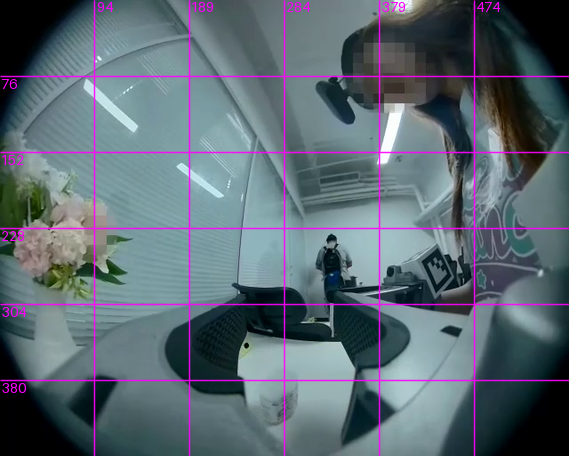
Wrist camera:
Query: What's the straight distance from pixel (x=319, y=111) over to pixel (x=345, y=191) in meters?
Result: Approximately 1.64m.
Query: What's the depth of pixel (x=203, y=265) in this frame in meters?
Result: Approximately 0.55m.
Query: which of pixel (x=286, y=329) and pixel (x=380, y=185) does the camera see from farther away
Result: Pixel (x=380, y=185).
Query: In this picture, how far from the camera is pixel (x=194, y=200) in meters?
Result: Approximately 0.54m.
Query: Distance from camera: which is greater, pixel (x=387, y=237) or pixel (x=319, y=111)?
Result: Pixel (x=387, y=237).
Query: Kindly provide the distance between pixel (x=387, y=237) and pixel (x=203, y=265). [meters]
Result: Approximately 3.15m.
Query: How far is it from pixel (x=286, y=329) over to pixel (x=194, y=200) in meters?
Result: Approximately 0.67m.
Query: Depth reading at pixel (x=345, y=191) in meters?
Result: Approximately 2.72m.
